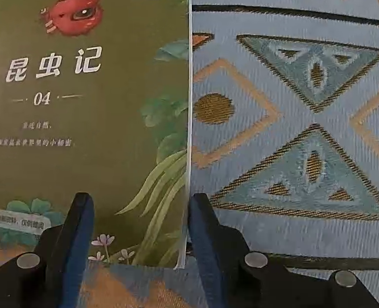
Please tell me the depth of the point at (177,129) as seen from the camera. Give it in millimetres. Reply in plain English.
Relative to the camera, the point at (177,129) sits at a depth of 133 millimetres.
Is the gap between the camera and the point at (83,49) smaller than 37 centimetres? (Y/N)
Y
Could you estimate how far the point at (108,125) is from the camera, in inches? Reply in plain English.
The estimated depth of the point at (108,125) from the camera is 5.4 inches.
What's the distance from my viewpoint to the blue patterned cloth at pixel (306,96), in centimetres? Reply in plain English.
The blue patterned cloth at pixel (306,96) sits 13.9 centimetres from the camera.
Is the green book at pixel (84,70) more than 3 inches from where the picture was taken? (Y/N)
Y
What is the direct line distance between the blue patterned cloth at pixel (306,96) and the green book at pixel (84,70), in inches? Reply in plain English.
Straight-line distance, the blue patterned cloth at pixel (306,96) to the green book at pixel (84,70): 4.5 inches.
